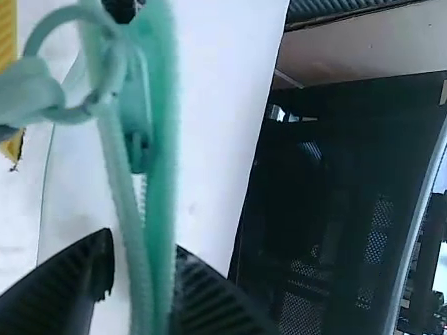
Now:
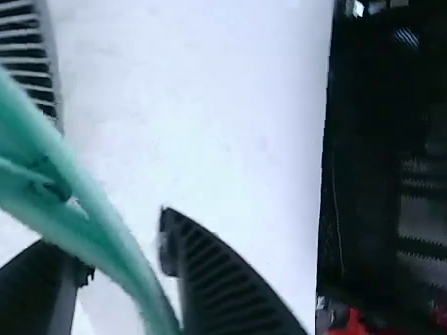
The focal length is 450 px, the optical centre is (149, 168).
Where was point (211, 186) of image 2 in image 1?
hidden
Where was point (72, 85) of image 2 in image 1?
[55, 67]
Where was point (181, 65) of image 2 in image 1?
hidden
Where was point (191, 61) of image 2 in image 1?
hidden
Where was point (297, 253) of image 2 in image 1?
hidden
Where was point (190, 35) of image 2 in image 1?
hidden
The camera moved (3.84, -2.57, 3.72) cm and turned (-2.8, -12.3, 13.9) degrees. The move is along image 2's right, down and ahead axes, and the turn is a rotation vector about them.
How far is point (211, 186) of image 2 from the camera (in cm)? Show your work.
In image 1: hidden, so can't triangulate
Depth ≈ 39.7 cm
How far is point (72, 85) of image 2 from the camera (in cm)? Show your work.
In image 1: (55, 67)
Lens distortion: small
With the camera's turn undone = (55, 67) rotated by (2.8, 12.3, -13.9) degrees = (128, 61)
Shift in x = 128 - 72 = 56 px
Pixels from centre = 128 - 149 = -21 px
Depth = (focal length * move right - pixels from centre * move ahead) / shift = (450 * 3.84 - (-21) * 3.72) / 56 = (1728 - (-78.12)) / 56 = 1806.12 / 56 = 32.3 cm
